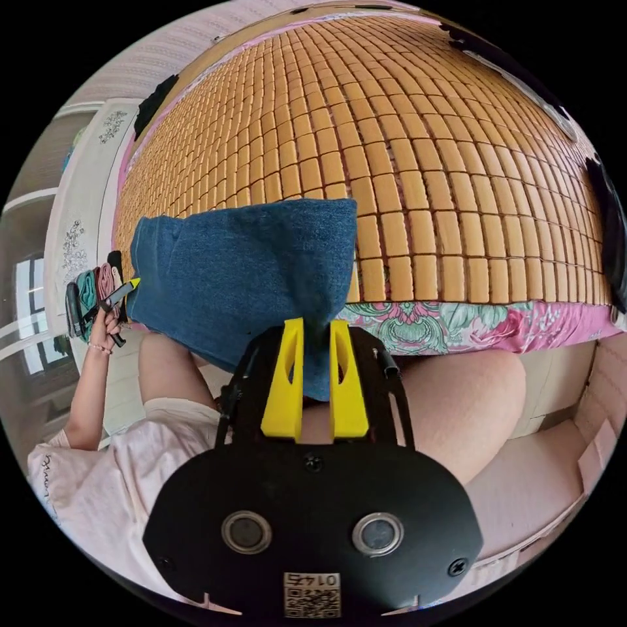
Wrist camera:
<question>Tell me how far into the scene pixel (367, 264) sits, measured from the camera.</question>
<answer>about 14.8 centimetres</answer>
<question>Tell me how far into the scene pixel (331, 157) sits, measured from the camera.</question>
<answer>about 13.6 centimetres</answer>
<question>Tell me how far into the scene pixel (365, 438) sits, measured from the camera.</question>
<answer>about 5.6 centimetres</answer>
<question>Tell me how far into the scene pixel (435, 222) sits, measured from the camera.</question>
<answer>about 11.7 centimetres</answer>
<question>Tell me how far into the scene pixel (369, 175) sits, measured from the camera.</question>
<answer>about 12.9 centimetres</answer>
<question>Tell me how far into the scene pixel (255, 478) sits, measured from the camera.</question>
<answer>about 3.8 centimetres</answer>
